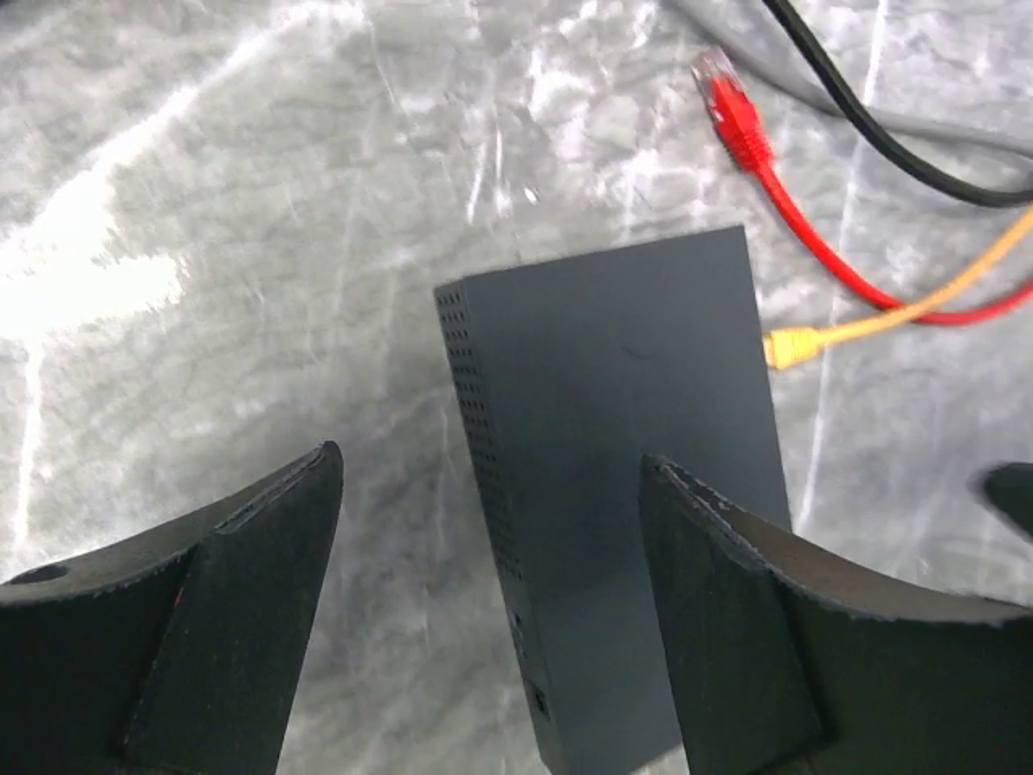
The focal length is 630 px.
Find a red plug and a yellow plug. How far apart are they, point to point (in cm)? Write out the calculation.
Red plug: at (733, 113), depth: about 21.8 cm
Yellow plug: at (786, 346), depth: about 22.3 cm
Offset in the image plane: about 8.3 cm
Depth offset = 22.3 - 21.8 = 0.5 cm
Straight-line distance = sqrt(offset in the image plane^2 + depth offset^2) = sqrt(8.3^2 + 0.5^2) = 8.3 cm
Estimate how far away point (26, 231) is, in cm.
14.6
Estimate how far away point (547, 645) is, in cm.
17.9
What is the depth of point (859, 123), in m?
0.240
